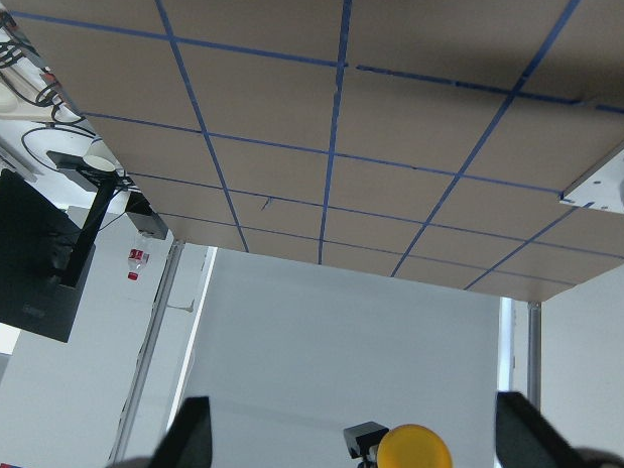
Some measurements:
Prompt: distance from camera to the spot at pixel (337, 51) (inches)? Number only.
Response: 24.6

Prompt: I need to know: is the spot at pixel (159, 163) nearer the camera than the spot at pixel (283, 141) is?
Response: nope

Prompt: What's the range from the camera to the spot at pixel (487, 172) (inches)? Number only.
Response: 33.1

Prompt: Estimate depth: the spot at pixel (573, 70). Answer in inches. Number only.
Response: 22.9

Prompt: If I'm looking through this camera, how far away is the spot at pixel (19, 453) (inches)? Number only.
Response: 89.2

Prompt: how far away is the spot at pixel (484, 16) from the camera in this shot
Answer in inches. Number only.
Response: 21.0

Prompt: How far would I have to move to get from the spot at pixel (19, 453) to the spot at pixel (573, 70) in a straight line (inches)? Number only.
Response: 107.8

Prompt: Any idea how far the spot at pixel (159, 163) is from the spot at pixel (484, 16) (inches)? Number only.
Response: 29.0

